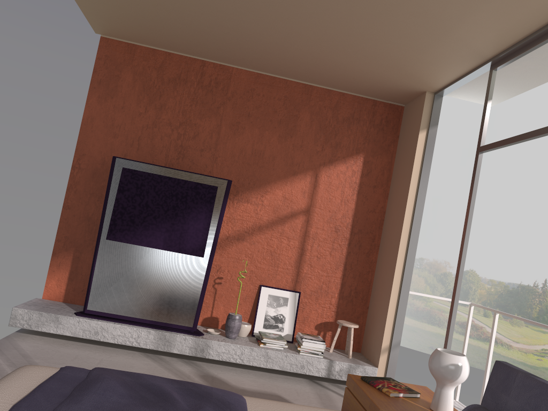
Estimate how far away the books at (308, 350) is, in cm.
490.3
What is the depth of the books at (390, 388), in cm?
299.2
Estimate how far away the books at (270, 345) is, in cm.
487.8
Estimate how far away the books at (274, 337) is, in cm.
488.3
